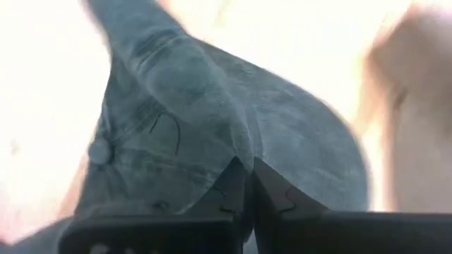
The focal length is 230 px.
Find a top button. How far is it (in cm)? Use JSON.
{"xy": [99, 151], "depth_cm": 15.5}
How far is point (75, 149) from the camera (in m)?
0.159
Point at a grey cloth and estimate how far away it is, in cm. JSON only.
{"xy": [200, 109], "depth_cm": 14.5}
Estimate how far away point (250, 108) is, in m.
0.164
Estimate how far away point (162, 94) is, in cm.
15.1
